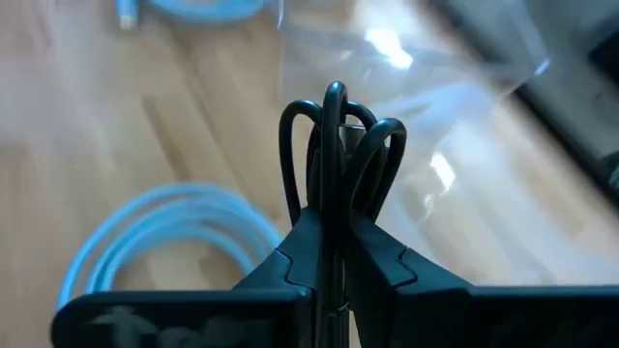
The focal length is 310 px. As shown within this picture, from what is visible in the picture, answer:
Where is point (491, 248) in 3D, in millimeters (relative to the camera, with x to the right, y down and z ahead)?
(175, 73, 297)

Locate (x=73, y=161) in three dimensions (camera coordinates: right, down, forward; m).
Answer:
(-0.185, -0.008, 0.246)

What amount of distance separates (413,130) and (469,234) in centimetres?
11.8

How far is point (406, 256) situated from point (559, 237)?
34.7 cm

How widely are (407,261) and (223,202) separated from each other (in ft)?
0.676

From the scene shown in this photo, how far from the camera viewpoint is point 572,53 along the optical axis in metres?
2.063

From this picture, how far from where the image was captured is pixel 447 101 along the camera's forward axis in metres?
0.370

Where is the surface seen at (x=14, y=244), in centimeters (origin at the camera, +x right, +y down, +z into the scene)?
(-20.1, 5.0, 21.4)

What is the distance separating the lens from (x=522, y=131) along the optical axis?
377 millimetres

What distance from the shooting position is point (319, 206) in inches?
4.17

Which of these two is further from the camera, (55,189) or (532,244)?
(532,244)

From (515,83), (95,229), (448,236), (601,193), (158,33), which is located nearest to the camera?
(95,229)

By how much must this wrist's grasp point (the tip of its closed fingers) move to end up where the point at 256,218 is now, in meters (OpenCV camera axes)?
(-0.051, 0.018, 0.139)

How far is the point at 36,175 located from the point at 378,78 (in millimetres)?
331

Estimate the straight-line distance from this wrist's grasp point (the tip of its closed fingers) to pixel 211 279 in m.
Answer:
0.160

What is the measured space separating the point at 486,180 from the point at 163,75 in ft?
1.122

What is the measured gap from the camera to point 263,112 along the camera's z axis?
30.5cm

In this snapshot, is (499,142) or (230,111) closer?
(230,111)

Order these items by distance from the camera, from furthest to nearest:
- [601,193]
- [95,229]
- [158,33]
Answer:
[601,193] > [158,33] > [95,229]

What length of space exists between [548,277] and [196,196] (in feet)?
1.091

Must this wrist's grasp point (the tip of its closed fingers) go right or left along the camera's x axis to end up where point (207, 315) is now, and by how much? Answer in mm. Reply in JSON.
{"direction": "left", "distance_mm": 22}

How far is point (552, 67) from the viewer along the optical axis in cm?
195.6

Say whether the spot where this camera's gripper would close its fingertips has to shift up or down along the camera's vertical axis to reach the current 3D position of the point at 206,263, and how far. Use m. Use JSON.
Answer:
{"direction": "down", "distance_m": 0.050}

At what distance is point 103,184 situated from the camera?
0.244 meters

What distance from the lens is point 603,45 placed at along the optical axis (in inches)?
78.52

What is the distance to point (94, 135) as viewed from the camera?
0.848ft

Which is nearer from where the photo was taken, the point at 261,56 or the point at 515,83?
the point at 261,56
